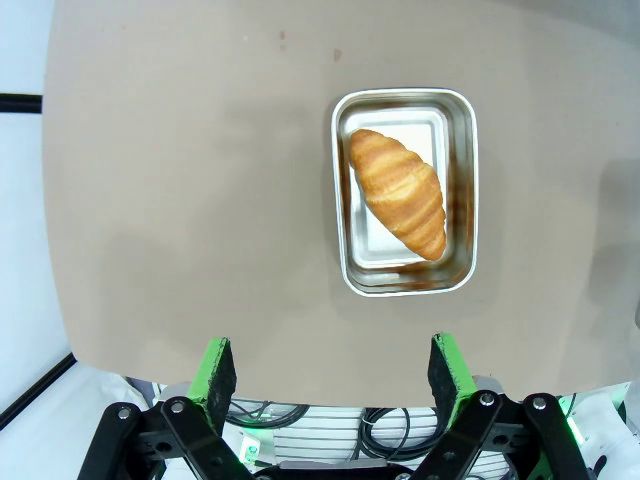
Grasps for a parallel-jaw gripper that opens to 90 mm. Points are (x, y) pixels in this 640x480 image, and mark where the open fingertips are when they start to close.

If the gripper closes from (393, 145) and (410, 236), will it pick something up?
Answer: No

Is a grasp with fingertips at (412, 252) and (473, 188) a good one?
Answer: No

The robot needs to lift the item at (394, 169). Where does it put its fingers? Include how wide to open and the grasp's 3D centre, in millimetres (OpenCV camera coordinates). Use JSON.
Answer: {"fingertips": [[369, 224], [434, 158]], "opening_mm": 90, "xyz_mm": [79, -51, 337]}

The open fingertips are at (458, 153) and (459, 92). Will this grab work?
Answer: No

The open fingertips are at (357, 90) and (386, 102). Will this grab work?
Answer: No

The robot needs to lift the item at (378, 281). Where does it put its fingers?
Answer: [[448, 187], [480, 186]]

